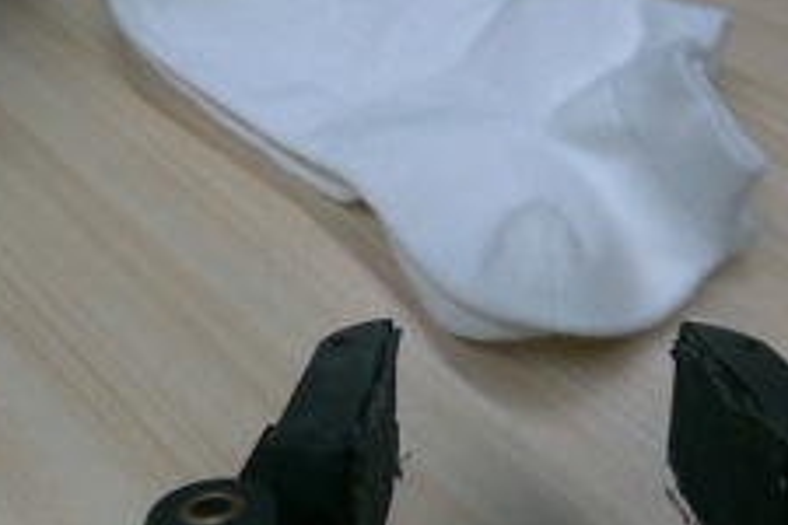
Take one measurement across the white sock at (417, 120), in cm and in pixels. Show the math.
Actual size ≈ 15.3 cm
Endpoints: (132, 36), (753, 220)
Size in the image = √((753 - 132)² + (220 - 36)²) = 648 px
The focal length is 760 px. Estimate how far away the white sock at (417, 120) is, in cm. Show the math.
Distance = focal length × actual size / size in the image = 760 × 15.3 / 648 = 17.9 cm
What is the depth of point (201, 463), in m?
0.139
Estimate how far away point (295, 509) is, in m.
0.071
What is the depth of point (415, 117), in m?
0.170
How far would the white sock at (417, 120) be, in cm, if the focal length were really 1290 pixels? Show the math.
Distance = focal length × actual size / size in the image = 1290 × 15.3 / 648 = 30.5 cm
